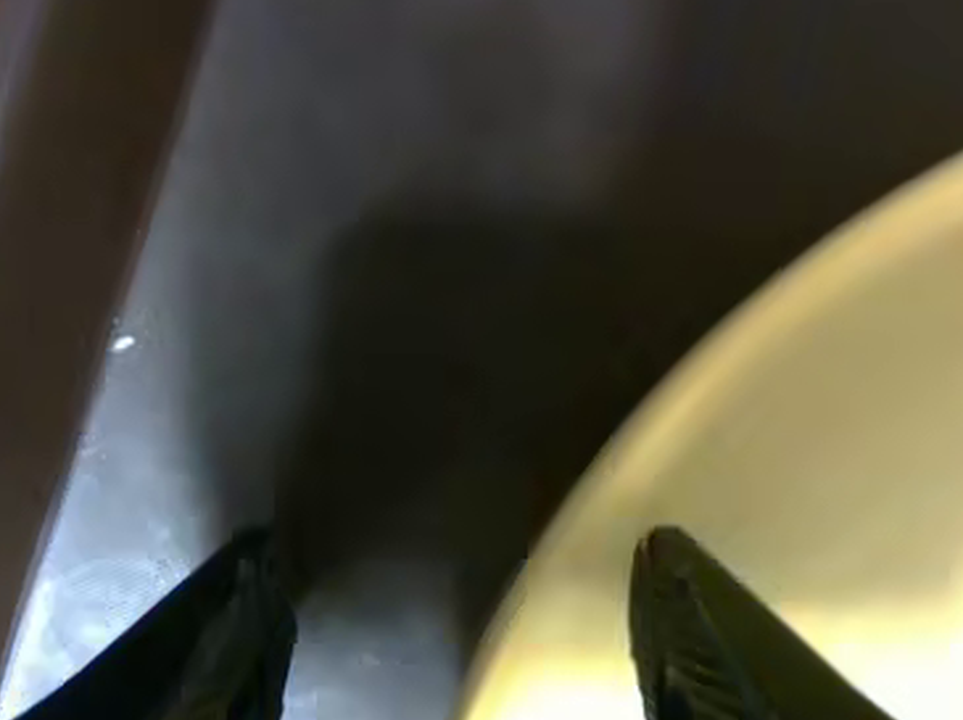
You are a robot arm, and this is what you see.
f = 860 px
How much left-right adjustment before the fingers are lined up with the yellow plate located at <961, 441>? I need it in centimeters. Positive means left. -5.5
